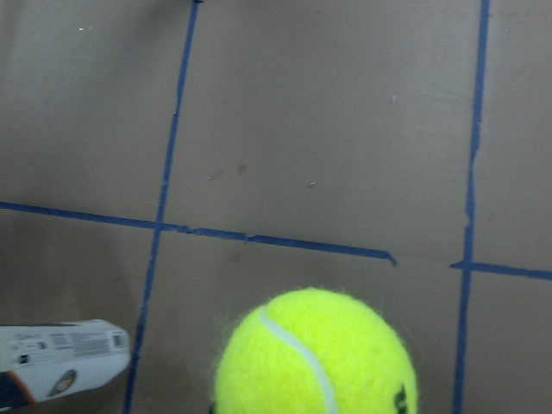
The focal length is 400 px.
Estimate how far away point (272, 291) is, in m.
0.50
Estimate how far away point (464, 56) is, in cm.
50.2
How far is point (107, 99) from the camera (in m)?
0.60
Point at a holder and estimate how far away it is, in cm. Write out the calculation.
Position in the image: (60, 354)
Opposite edges: (61, 324), (66, 396)
Span in the image = √((66 - 61)² + (396 - 324)²) = 72 px
True span ≈ 7.5 cm
Distance = focal length × true span / span in the image = 400 × 7.5 / 72 = 41.7 cm
